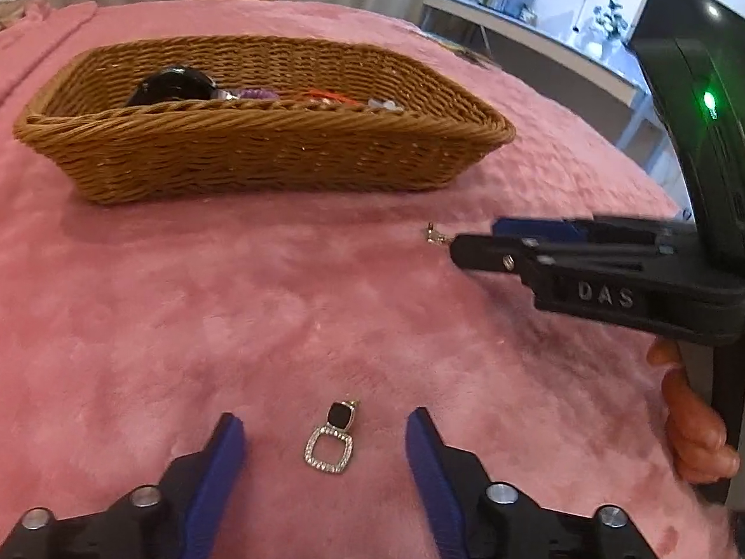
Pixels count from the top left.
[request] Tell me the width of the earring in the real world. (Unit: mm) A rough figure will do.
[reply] I'd estimate 13 mm.
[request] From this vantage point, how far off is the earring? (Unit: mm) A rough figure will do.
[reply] About 130 mm from the camera.
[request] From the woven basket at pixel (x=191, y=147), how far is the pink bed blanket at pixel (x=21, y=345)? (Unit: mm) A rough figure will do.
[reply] Somewhere around 113 mm.
